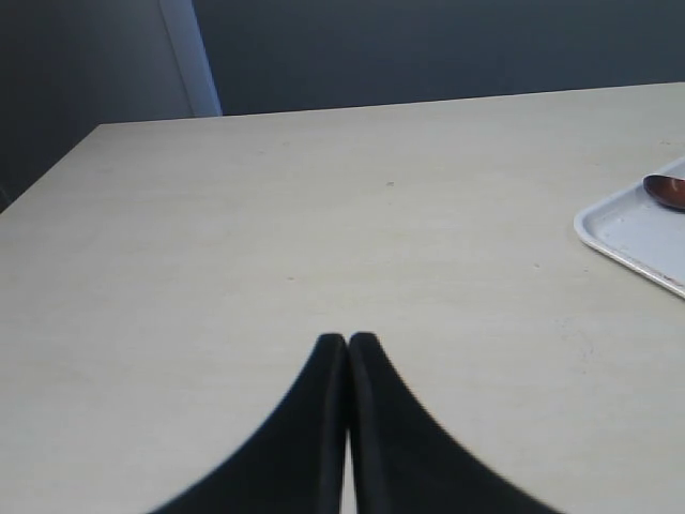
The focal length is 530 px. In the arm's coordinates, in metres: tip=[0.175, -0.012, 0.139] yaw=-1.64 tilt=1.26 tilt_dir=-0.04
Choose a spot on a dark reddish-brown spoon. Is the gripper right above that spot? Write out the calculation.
Dark reddish-brown spoon: pixel (667, 190)
Where the gripper would land: below the picture
Error right in the picture ~ 0.252 m
Error up in the picture ~ 0.293 m
Picture right, in the arm's axes = (cos(yaw), sin(yaw)) = (cos(-1.64), sin(-1.64)) = (-0.069, -0.998)
Picture up, in the arm's axes = (-sin(yaw), cos(yaw)) = (0.998, -0.069)
Move = error right * picture right + error up * picture up = 0.252 * (-0.069, -0.998) + 0.293 * (0.998, -0.069) = (0.275, -0.272) m
Goal = tip + move = (0.175, -0.012) + (0.275, -0.272) = (0.450, -0.284) m
Distance to move = sqrt(0.275**2 + (-0.272)**2) = 0.387 m
Lined up (within 0.02 m)? 0.387 >= 0.02, so no
